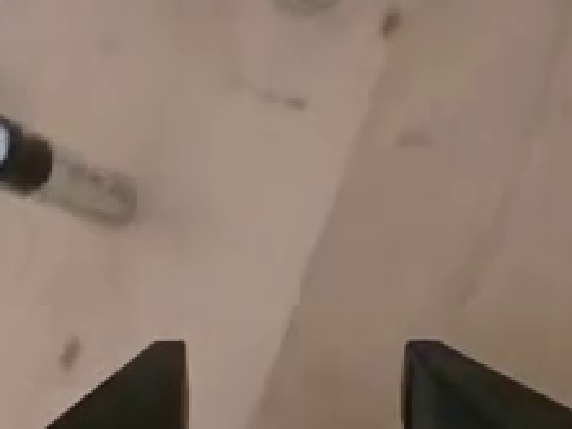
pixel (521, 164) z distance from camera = 14.8 cm
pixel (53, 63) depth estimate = 17.2 cm
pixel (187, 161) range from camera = 16.1 cm
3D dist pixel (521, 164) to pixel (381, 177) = 2.4 cm
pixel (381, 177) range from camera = 15.3 cm
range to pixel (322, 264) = 15.2 cm
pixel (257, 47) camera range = 16.2 cm
